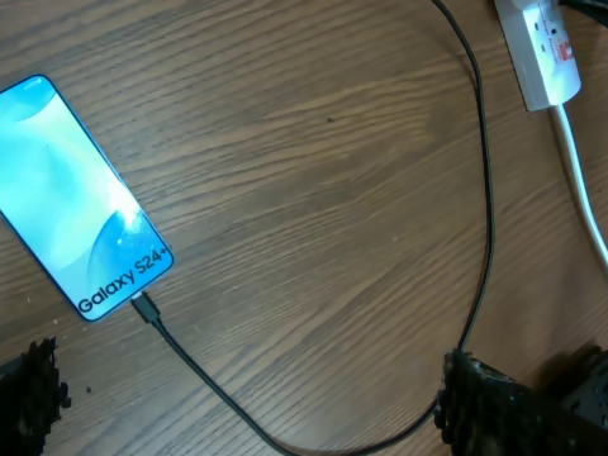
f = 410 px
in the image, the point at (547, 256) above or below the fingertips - Above
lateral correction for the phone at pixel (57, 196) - Left
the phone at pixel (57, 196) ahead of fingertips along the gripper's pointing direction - 18.3 cm
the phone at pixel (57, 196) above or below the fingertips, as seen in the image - Above
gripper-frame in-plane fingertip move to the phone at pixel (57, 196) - 13.0 cm left / 2.9 cm down
